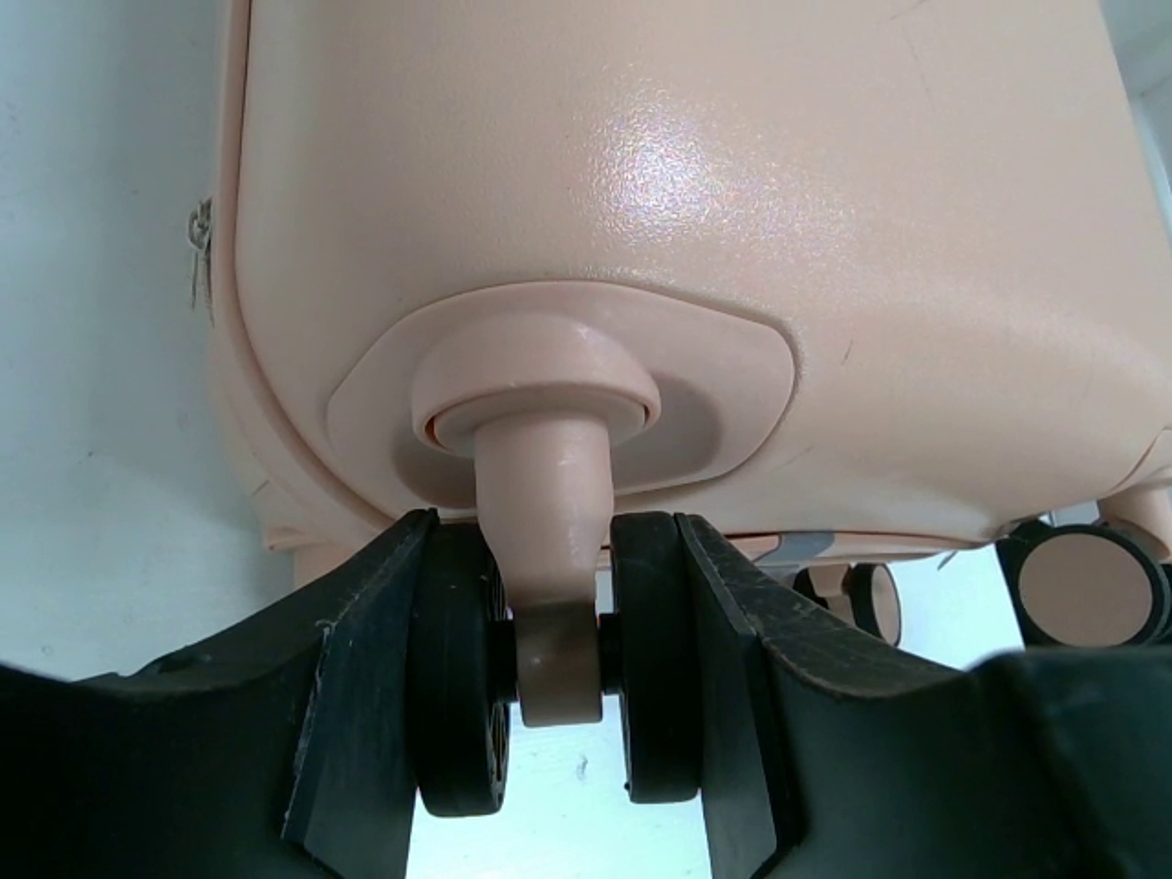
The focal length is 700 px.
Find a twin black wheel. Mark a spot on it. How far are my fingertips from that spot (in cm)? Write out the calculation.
Where the fingertips would meet: at (564, 518), depth ≈ 14.9 cm
Twin black wheel: at (462, 680), depth ≈ 10.7 cm
Ahead = object depth - fingertip depth = 10.7 - 14.9 = -4.2 cm
Right of the fingertips ≈ -1.4 cm
Down from the fingertips ≈ 2.0 cm
Total distance = √(ahead² + right² + down²) = √((-4.2)² + (-1.4)² + 2.0²) = 4.9 cm
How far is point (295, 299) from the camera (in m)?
0.123
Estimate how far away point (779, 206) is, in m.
0.128
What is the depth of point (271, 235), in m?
0.122
